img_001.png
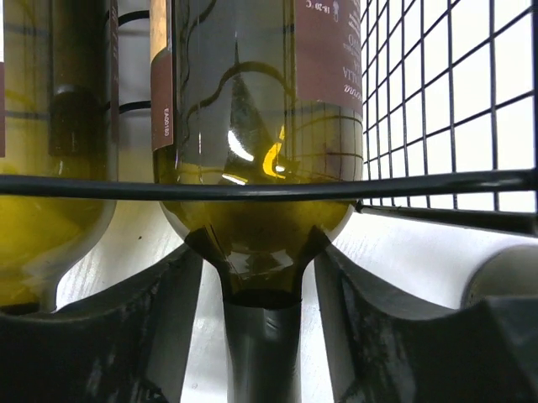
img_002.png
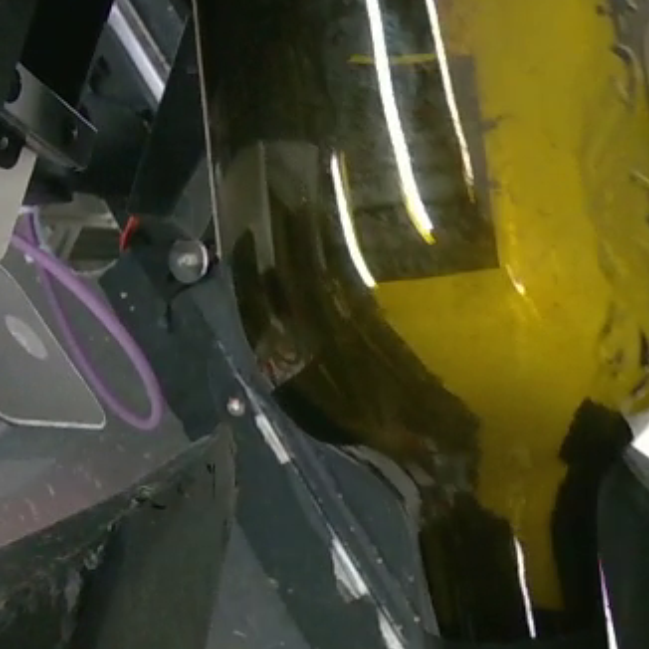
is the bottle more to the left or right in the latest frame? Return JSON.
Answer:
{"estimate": "right"}
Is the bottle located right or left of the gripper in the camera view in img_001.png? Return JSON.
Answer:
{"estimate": "left"}
